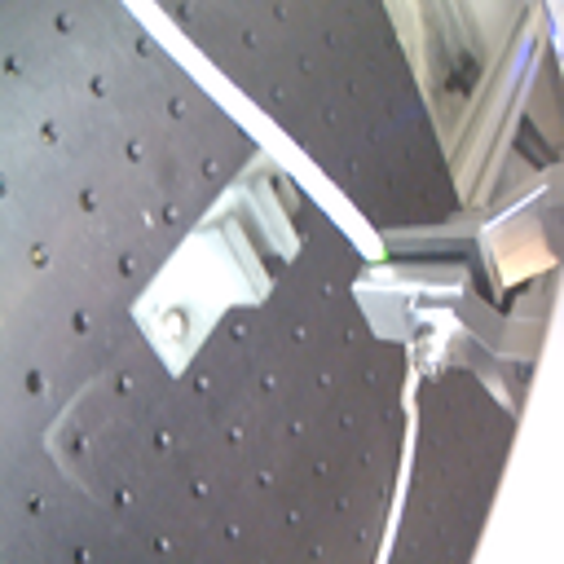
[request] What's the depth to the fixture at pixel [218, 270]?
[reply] ~19.3 centimeters
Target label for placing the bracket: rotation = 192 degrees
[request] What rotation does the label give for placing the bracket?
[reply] The label gives a rotation of 192 degrees.
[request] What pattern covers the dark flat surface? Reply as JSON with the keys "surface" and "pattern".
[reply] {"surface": "dark board", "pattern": "regular grid of small round holes"}
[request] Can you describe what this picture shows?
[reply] A pale notched bracket sits on a dark board full of holes, with a thick white cable-like piece leading to a metallic block and a thinner white cord hanging below that block.
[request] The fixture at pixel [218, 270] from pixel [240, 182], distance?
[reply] ~3.0 centimeters
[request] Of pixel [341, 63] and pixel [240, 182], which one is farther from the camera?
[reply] pixel [341, 63]
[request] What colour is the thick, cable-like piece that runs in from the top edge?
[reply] It is white.
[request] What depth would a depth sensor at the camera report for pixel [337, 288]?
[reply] ~24.4 centimeters
